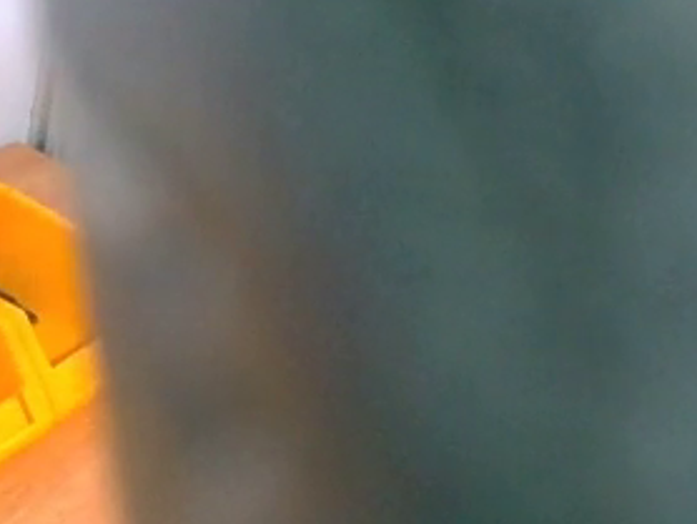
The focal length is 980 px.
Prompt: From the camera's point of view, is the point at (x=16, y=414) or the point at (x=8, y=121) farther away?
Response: The point at (x=8, y=121).

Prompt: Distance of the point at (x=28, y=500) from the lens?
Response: 55.7 cm.

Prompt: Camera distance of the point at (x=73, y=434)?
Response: 61.4 cm.

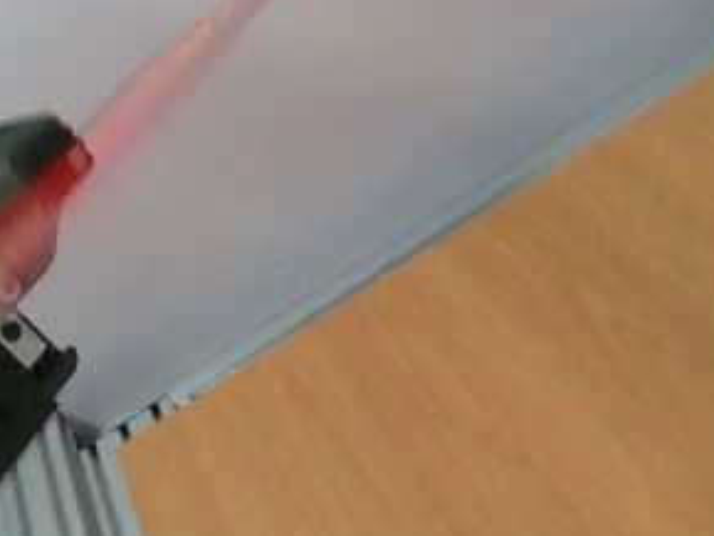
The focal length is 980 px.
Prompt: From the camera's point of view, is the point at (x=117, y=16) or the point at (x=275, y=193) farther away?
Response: The point at (x=275, y=193).

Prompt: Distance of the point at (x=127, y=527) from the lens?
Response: 67.1 cm.

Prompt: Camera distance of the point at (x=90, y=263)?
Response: 69.6 cm.

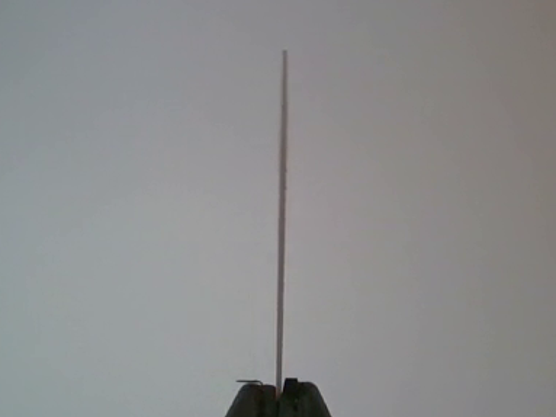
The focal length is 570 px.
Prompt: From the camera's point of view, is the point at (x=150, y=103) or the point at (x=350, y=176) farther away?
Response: The point at (x=150, y=103).

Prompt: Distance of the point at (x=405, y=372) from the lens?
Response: 58.3 cm.

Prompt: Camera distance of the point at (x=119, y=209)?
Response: 73.0 cm.

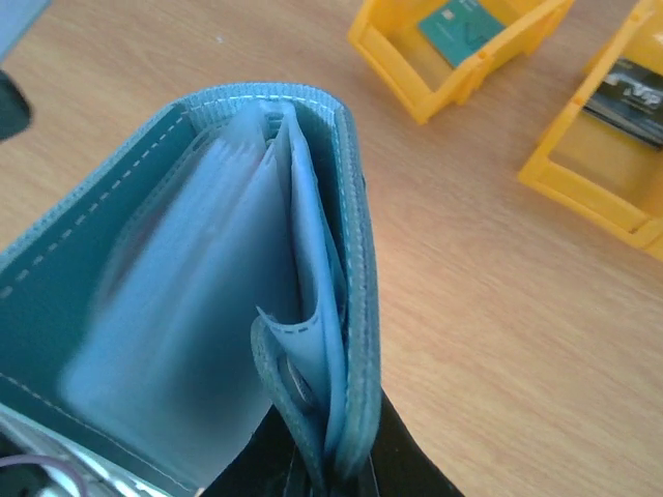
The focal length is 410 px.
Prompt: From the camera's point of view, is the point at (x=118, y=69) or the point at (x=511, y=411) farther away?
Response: The point at (x=118, y=69).

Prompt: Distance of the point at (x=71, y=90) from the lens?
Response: 44.4 cm.

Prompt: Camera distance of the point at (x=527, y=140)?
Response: 39.7 cm.

